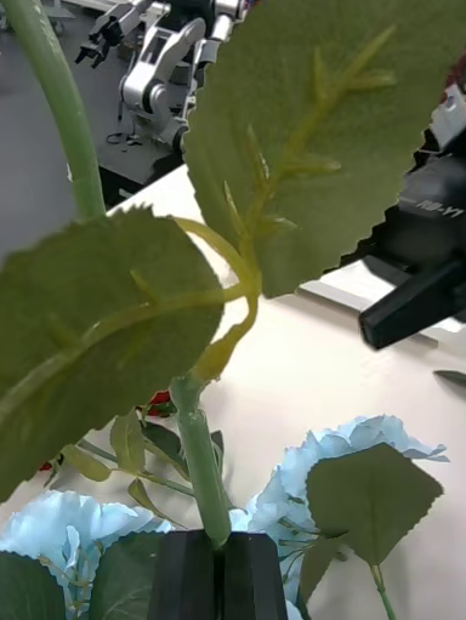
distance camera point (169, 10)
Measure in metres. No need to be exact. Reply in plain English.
Approximately 1.98 metres.
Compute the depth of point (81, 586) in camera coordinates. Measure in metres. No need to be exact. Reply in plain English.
Point (81, 586) sits about 0.29 metres away.
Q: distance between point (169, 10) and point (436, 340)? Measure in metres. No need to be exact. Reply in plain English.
Around 1.95 metres, point to point.
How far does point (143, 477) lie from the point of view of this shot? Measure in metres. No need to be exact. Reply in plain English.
That's 0.38 metres.
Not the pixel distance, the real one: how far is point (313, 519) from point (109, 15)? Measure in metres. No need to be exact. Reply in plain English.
Roughly 2.20 metres in a straight line.
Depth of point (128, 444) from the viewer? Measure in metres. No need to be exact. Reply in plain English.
Around 0.38 metres.
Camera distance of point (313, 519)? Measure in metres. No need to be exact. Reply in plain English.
It's roughly 0.31 metres from the lens.
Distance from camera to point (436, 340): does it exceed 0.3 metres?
Yep.
